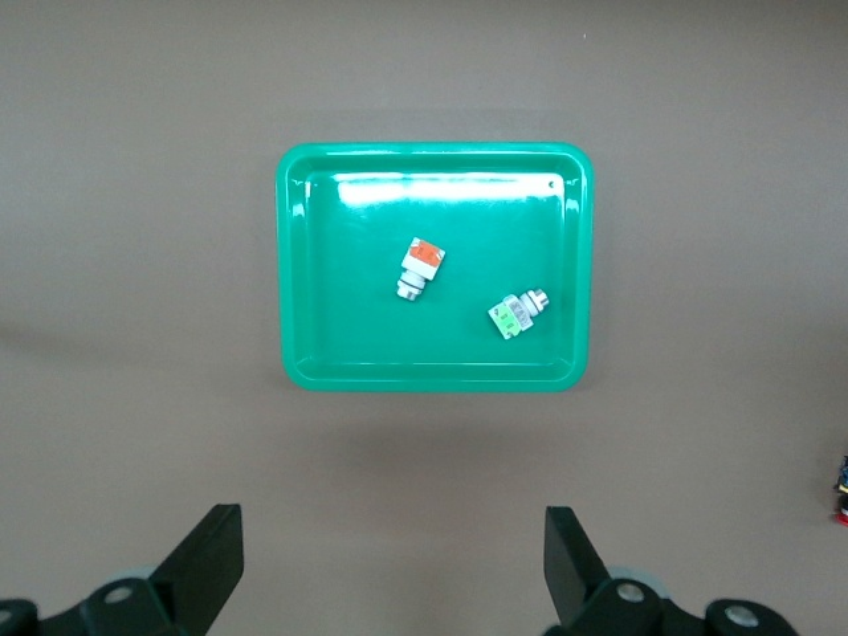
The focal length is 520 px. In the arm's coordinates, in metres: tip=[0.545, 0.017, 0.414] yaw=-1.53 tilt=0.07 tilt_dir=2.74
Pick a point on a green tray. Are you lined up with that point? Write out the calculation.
Green tray: pixel (298, 265)
Where the gripper would land: (430, 322)
Gap right in the picture ≈ -0.141 m
Gap up in the picture ≈ 0.066 m
Picture right, in the arm's axes = (cos(yaw), sin(yaw)) = (cos(-1.53), sin(-1.53)) = (0.041, -0.999)
Picture up, in the arm's axes = (-sin(yaw), cos(yaw)) = (0.999, 0.041)
Move = gap right × picture right + gap up × picture up = -0.141 × (0.041, -0.999) + 0.066 × (0.999, 0.041) = (0.060, 0.144) m
Target = tip + move = (0.545, 0.017) + (0.060, 0.144) = (0.605, 0.161) m
Length of the move = √(0.060² + 0.144²) = 0.156 m
Lined up (within 0.02 m)? 0.156 ≥ 0.02, so no
